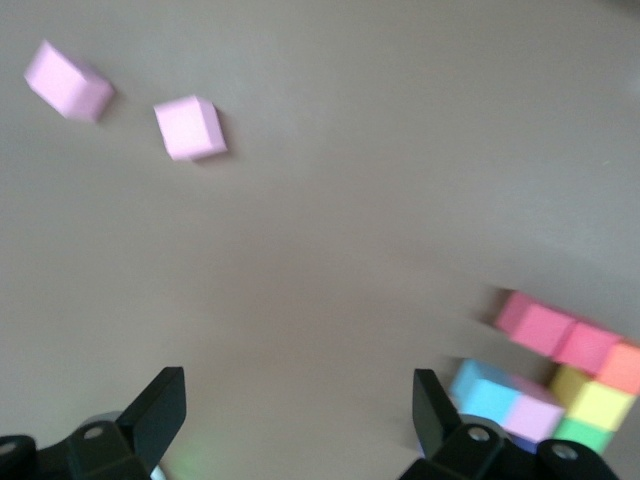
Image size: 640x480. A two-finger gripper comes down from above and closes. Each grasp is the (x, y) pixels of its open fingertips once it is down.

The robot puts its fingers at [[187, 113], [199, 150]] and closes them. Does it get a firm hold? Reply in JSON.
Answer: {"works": false, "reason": "too_narrow"}

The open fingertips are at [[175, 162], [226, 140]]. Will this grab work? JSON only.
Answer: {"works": true}

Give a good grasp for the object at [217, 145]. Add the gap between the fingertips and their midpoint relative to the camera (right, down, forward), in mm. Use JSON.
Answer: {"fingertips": [[184, 99], [203, 163]], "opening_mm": 89, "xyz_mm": [-181, -158, 540]}

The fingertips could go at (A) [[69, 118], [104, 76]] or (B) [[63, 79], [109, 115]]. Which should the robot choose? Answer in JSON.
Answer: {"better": "A", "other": "finger_hits_object"}

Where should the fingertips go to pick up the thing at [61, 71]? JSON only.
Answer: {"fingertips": [[72, 52], [73, 119]]}

